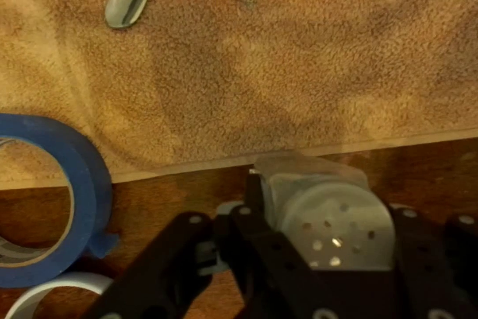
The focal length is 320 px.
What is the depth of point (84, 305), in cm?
22.6
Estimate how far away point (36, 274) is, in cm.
19.9
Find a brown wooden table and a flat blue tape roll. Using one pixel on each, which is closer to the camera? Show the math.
Brown wooden table: pixel (466, 165), depth ≈ 22.3 cm
Flat blue tape roll: pixel (92, 185), depth ≈ 19.6 cm
Comparison: 19.6 < 22.3
Answer: flat blue tape roll
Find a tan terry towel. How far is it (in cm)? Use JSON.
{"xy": [222, 89], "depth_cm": 21.7}
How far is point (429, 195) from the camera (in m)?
0.223
